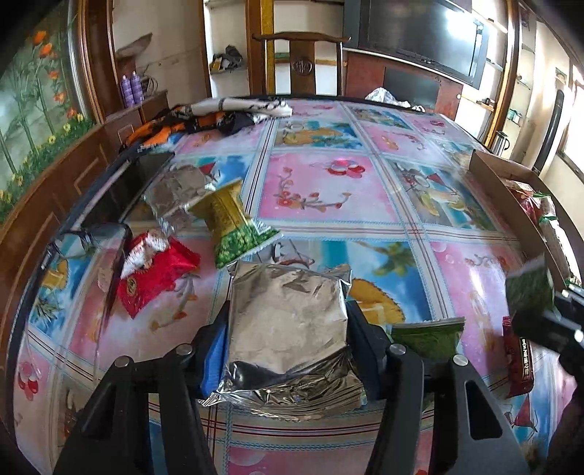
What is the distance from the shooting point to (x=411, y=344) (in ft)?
0.33

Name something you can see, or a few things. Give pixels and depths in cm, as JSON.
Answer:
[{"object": "patterned tablecloth", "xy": [329, 190], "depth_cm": 21.6}, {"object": "wooden chair", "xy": [303, 62], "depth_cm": 79.2}, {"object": "gold-and-green packet", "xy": [234, 227], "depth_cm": 15.0}, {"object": "red packet", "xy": [157, 270], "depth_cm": 13.5}, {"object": "silver foil packet", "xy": [292, 347], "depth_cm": 9.1}]

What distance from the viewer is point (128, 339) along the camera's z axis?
116 millimetres

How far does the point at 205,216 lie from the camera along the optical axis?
0.515 feet

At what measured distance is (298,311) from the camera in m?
0.10

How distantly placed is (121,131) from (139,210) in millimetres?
1218

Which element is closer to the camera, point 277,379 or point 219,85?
point 277,379

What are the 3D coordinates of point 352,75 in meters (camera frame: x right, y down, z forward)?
(0.421, -1.168, 1.167)

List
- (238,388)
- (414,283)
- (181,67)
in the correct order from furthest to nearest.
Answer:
(181,67) > (414,283) > (238,388)

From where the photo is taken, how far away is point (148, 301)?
131mm

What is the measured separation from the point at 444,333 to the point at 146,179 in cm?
32.9

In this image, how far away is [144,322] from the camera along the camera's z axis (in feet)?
0.41

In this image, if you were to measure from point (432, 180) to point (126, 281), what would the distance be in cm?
34.2

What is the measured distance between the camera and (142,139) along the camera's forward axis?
0.33m

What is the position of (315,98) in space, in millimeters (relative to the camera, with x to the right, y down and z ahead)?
(64, -378, 487)

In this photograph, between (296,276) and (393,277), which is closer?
(296,276)

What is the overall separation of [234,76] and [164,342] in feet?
4.94

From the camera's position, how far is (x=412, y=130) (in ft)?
1.22
